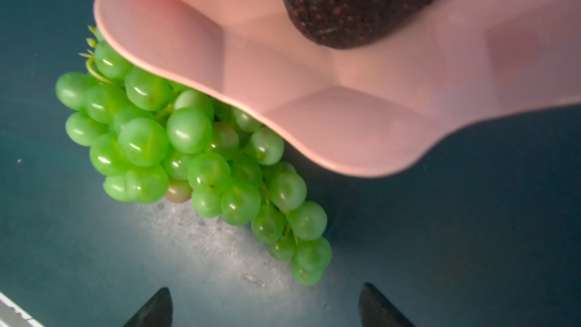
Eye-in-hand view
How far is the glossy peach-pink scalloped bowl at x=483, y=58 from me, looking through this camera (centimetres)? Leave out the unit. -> 9.7
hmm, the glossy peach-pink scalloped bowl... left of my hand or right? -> right
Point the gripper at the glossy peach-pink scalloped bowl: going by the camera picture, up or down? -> up
